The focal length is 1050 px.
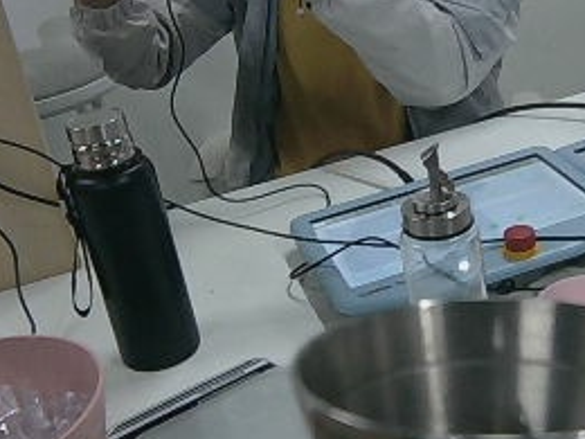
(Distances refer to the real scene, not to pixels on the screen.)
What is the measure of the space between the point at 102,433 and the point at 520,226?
0.41 m

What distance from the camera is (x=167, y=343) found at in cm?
91.9

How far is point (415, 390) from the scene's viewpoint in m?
0.13

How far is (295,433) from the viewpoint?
0.75 metres

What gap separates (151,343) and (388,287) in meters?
0.21

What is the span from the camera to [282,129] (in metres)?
1.59

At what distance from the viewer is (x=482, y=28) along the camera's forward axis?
4.164 feet

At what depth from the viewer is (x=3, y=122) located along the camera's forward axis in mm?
1069

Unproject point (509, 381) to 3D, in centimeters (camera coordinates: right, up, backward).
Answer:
(2.9, -2.1, -13.6)

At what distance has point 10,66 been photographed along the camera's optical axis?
1.06 metres

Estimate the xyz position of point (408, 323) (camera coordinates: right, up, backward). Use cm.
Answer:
(1.5, -1.4, -13.8)

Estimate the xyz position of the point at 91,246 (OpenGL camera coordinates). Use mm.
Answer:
(-164, -22, -890)

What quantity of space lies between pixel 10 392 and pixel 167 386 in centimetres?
14.0

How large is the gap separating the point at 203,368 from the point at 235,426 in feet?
0.48

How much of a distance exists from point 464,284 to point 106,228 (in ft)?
0.99

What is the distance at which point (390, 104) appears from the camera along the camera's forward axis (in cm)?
146.6

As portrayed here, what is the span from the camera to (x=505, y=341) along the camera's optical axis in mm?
138
